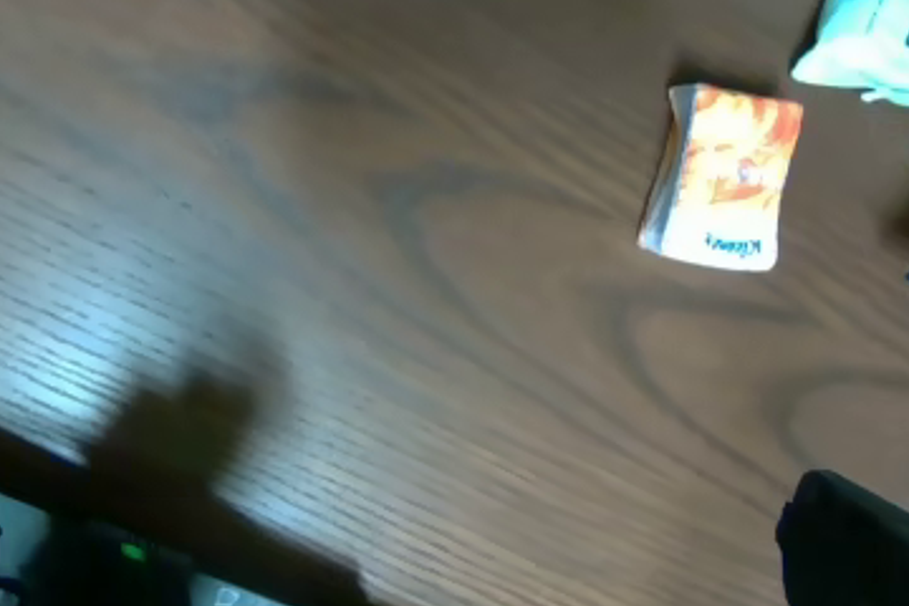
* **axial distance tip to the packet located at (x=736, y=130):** 24.8 cm.
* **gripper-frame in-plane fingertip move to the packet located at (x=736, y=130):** Right: 14.5 cm, down: 3.7 cm.
